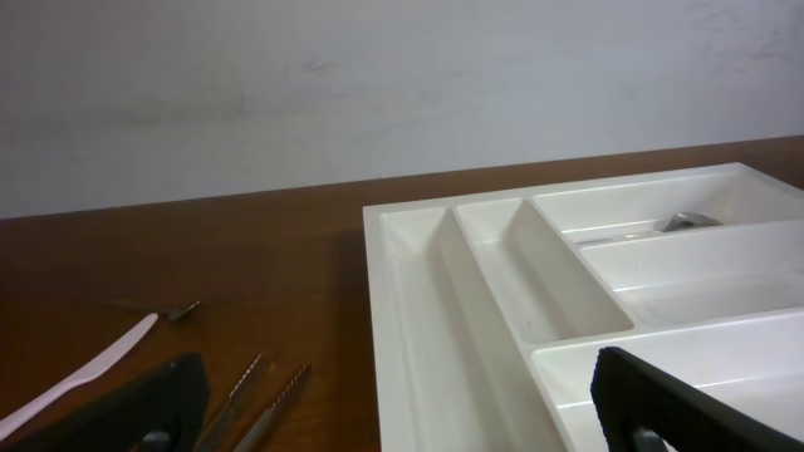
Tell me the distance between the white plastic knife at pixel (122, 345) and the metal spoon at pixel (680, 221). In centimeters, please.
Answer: around 56.5 cm
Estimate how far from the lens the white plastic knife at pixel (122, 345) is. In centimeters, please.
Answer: around 34.8 cm
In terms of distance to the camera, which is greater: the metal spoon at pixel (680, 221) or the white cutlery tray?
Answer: the metal spoon
